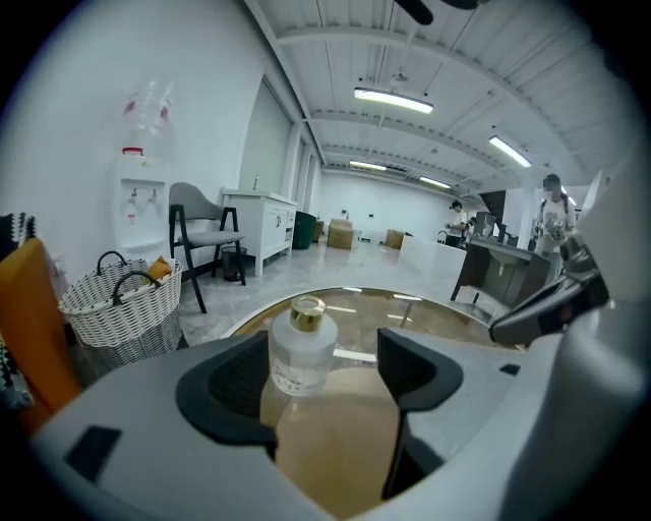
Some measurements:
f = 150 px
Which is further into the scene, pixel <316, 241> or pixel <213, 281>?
Pixel <316, 241>.
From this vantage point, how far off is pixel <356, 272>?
2.04 meters.
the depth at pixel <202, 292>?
0.97 meters.
